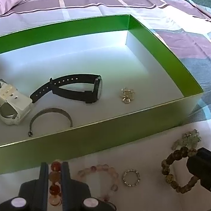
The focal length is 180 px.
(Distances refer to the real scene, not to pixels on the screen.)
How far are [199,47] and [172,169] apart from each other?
338mm

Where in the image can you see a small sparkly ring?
(131, 177)

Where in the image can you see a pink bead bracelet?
(100, 174)

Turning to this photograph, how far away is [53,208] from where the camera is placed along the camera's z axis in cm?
17.3

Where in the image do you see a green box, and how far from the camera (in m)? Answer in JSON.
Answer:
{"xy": [83, 140], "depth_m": 0.180}

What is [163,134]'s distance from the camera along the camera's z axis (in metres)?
0.247

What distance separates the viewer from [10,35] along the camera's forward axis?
25.0cm

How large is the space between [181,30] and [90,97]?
37.4 cm

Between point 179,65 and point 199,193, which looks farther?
point 179,65

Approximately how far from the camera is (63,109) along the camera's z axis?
0.830ft

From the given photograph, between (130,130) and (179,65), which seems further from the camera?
(179,65)

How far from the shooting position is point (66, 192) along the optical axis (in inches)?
3.18

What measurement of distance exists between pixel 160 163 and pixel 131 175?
1.72 inches

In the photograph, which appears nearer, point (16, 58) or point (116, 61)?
point (16, 58)

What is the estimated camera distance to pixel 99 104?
0.264 meters

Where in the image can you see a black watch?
(74,88)

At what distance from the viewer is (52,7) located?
48.4 centimetres

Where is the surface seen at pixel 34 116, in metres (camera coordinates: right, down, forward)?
(-0.096, 0.015, 0.237)

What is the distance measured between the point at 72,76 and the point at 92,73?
0.043 meters

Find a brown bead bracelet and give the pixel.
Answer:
[176,170]

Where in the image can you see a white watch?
(10, 107)

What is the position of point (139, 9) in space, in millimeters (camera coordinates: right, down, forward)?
(123, -296, 517)

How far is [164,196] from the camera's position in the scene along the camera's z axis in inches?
7.71
